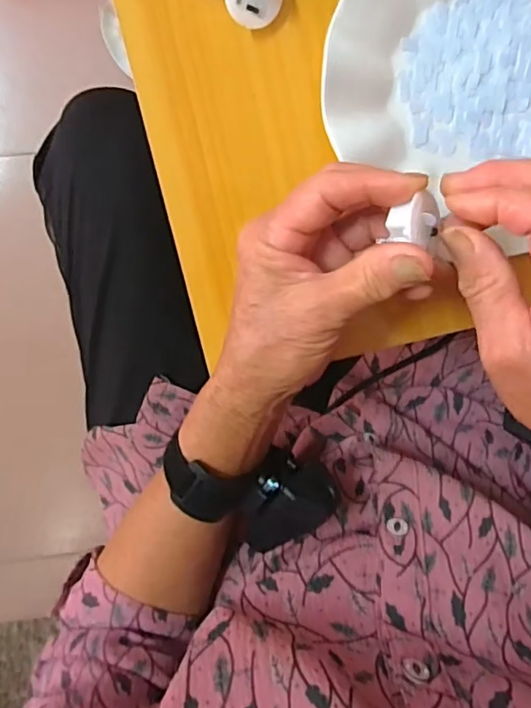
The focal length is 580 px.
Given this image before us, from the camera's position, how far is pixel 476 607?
1.021ft

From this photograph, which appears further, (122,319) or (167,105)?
(122,319)

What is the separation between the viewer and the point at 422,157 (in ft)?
1.06

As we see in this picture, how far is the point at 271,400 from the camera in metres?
0.30

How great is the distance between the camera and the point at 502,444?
0.41 meters

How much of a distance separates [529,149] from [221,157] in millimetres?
180

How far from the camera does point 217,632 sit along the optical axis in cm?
28.0

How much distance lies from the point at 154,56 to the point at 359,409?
0.26 metres

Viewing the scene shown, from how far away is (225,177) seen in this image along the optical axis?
1.052 ft

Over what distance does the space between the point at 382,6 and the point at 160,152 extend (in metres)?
0.14

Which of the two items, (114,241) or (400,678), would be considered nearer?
(400,678)

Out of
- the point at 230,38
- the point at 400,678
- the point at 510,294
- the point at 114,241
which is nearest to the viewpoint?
the point at 510,294

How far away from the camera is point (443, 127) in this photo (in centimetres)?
32.2

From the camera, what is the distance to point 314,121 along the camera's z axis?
315 millimetres

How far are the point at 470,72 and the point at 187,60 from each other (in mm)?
158

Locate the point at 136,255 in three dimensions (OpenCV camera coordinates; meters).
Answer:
(-0.101, -0.077, 0.445)

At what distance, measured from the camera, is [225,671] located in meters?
0.26

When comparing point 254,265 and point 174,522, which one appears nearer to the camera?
point 254,265

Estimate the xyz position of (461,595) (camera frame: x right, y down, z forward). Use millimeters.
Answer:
(105, 128, 315)

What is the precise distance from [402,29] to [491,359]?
194mm

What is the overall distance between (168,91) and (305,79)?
7.7cm

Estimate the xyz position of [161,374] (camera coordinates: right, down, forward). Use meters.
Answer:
(-0.080, 0.015, 0.445)

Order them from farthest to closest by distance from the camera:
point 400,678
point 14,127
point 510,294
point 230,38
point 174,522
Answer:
1. point 14,127
2. point 174,522
3. point 230,38
4. point 400,678
5. point 510,294
